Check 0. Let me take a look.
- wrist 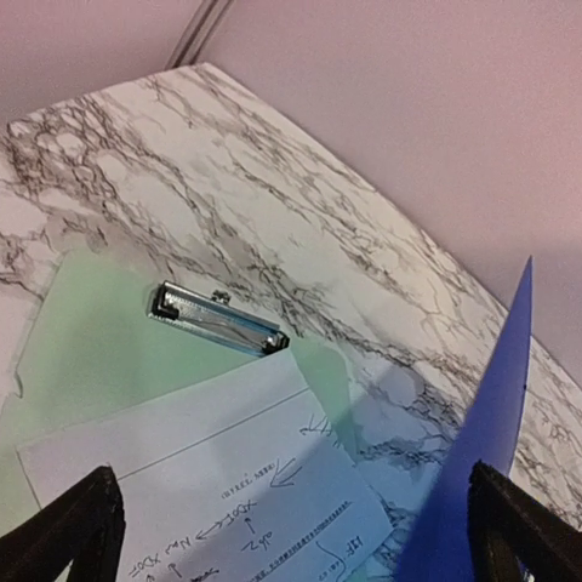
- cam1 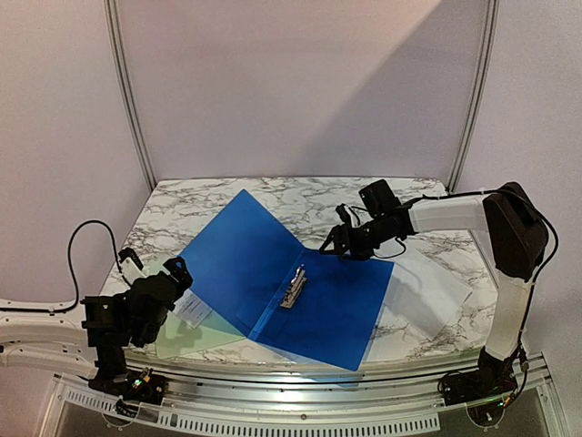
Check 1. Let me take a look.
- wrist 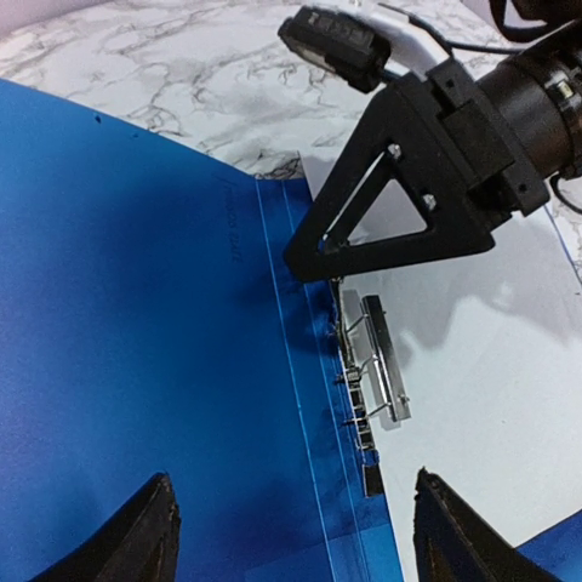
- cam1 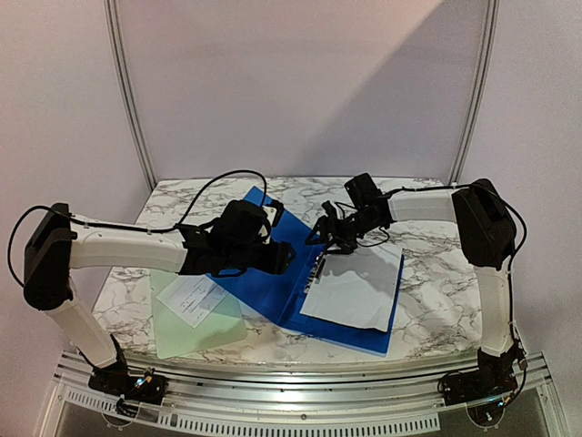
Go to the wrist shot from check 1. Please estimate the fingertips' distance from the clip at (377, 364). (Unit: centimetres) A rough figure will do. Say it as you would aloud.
Twelve centimetres
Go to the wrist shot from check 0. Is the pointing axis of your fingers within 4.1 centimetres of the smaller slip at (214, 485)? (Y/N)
N
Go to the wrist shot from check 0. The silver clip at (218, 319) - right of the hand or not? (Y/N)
N
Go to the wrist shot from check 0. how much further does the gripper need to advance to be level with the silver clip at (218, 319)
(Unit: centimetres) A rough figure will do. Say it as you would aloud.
Seventeen centimetres
